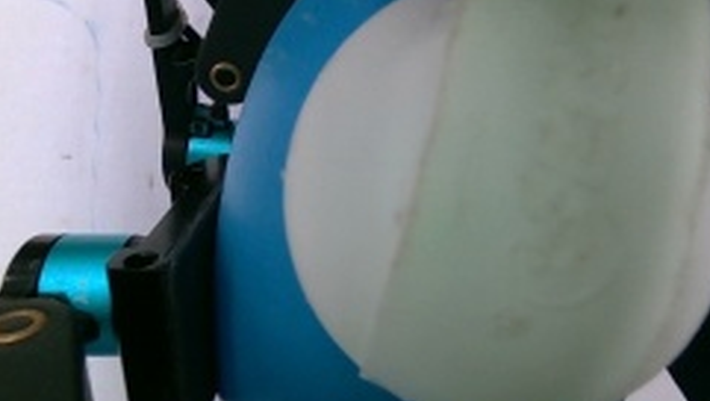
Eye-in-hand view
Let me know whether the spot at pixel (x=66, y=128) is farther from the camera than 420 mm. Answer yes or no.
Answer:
no
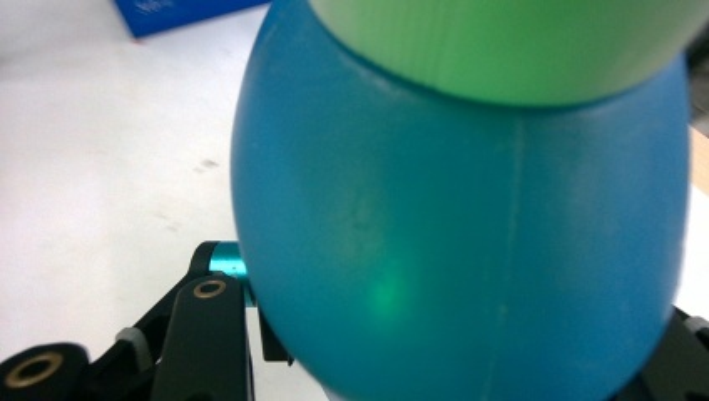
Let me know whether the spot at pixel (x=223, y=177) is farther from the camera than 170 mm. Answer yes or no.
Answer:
yes
